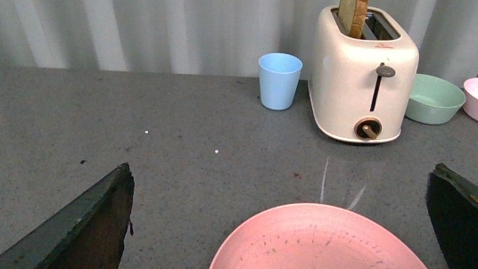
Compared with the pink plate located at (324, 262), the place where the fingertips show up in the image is higher.
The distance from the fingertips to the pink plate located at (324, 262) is 33.2 centimeters.
